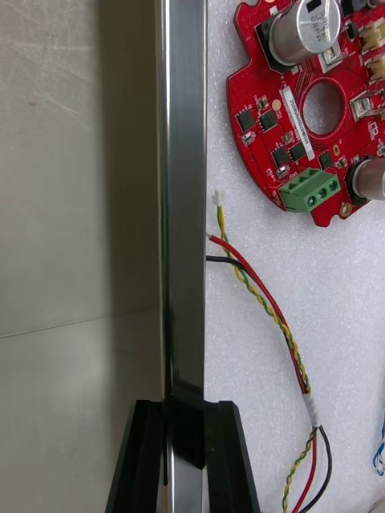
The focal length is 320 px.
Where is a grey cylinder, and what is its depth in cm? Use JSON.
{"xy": [368, 179], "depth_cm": 14.2}
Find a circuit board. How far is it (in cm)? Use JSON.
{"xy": [266, 116], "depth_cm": 13.0}
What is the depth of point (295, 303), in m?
0.165
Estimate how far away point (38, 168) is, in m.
0.101
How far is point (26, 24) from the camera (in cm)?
9.2
